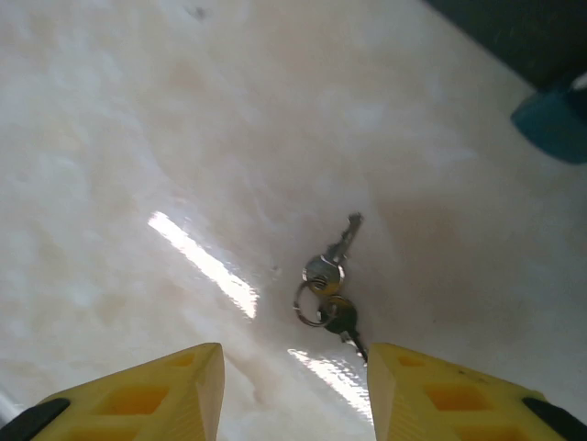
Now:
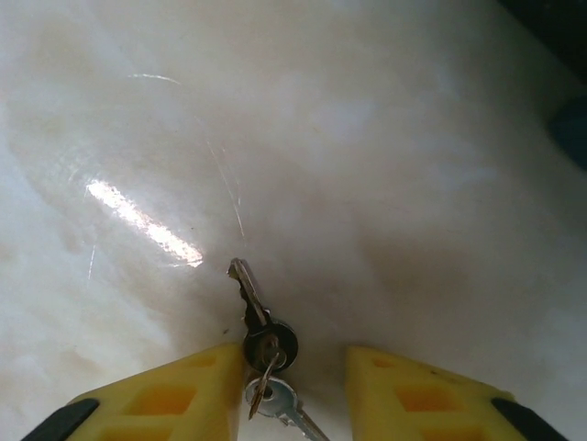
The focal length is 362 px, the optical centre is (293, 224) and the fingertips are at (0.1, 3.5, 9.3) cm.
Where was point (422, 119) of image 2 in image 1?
[418, 116]
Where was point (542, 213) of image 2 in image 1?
[511, 183]
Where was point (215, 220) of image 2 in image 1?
[274, 185]
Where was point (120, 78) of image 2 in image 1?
[220, 92]
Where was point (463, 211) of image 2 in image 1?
[451, 181]
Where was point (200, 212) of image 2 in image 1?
[263, 179]
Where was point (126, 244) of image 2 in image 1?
[212, 203]
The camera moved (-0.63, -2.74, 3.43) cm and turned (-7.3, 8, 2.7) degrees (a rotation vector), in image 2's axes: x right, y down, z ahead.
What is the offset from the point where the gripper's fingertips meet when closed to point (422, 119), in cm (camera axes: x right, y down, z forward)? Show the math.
In image 1: (418, 116)
Lens distortion: small
With the camera's turn undone = (418, 116) rotated by (7.3, -8, -2.7) degrees = (362, 64)
Parallax in x = 362 - 422 = -60 px
Pixels from centre = 362 - 293 = 69 px
Depth = (focal length × move right - pixels from centre × move ahead) / parallax = (362 × (-0.63) - 69 × 3.43) / (-60) = (-228.06 - 236.67) / (-60) = -464.73 / (-60) = 7.7 cm
Right of the camera = (x - centre x) × depth / focal length = (422 - 293) × 7.7 / 362 = 2.7 cm
Down from the camera = (y - centre y) × depth / focal length = (119 - 224) × 7.7 / 362 = -2.2 cm
Offset = (right, down, depth) - fingertips = (2.7, -2.2, 7.7) - (0.1, 3.5, 9.3) = (2.6, -5.7, -1.6) cm
Is that point where the fingertips would close? no
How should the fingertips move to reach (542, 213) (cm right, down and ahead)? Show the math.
In image 1: (511, 183)
Lens distortion: small
With the camera's turn undone = (511, 183) rotated by (7.3, -8, -2.7) degrees = (448, 131)
Parallax in x = 448 - 542 = -94 px
Pixels from centre = 448 - 293 = 155 px
Depth = (focal length × move right - pixels from centre × move ahead) / parallax = (362 × (-0.63) - 155 × 3.43) / (-94) = (-228.06 - 531.65) / (-94) = -759.71 / (-94) = 8.1 cm
Right of the camera = (x - centre x) × depth / focal length = (542 - 293) × 8.1 / 362 = 5.6 cm
Down from the camera = (y - centre y) × depth / focal length = (213 - 224) × 8.1 / 362 = -0.2 cm
Offset = (right, down, depth) - fingertips = (5.6, -0.2, 8.1) - (0.1, 3.5, 9.3) = (5.5, -3.7, -1.2) cm
Is that point where the fingertips would close? no
